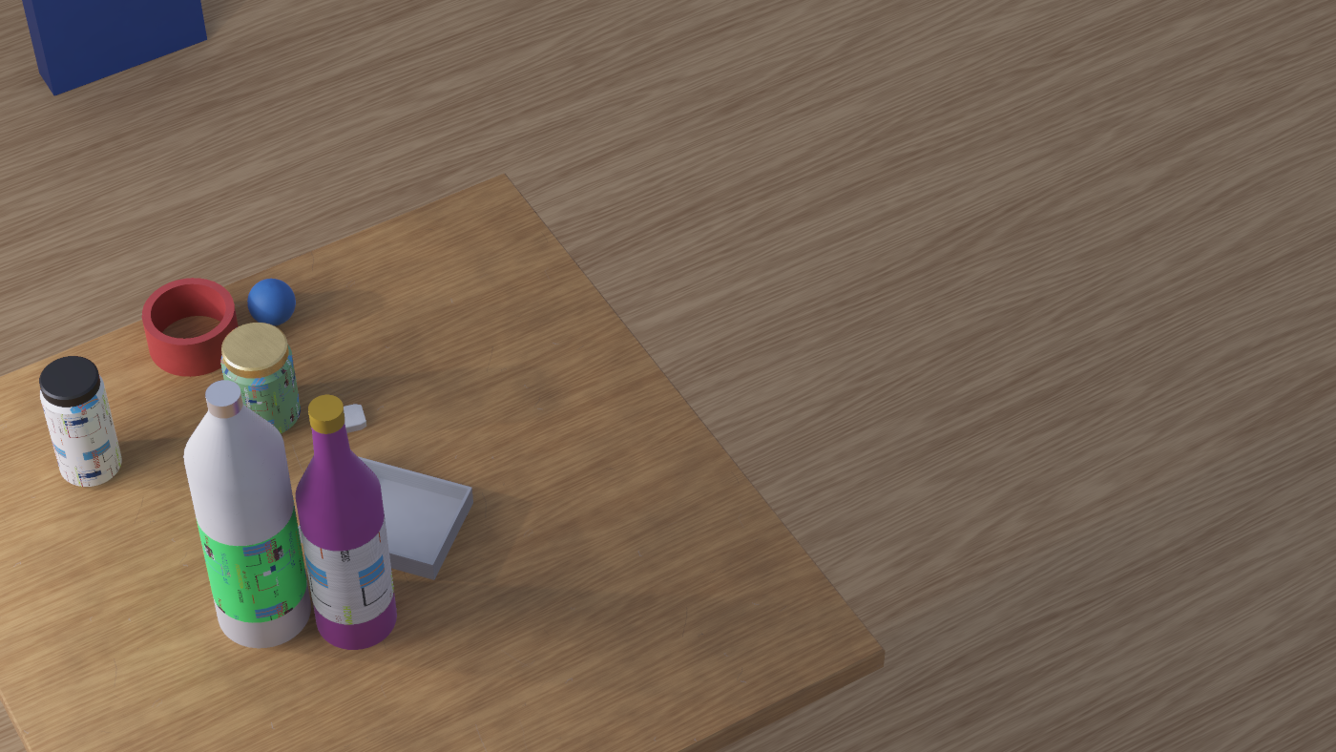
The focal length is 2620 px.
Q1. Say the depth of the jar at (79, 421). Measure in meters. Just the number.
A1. 2.50

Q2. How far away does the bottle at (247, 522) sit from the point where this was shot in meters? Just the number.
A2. 2.31

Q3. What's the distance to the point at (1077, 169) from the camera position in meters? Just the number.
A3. 3.91

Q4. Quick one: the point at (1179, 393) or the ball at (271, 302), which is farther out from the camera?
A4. point at (1179, 393)

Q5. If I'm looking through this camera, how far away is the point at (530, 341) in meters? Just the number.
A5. 2.70

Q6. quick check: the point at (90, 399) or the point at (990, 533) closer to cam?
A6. point at (90, 399)

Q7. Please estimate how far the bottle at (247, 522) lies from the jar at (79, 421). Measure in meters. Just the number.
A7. 0.28

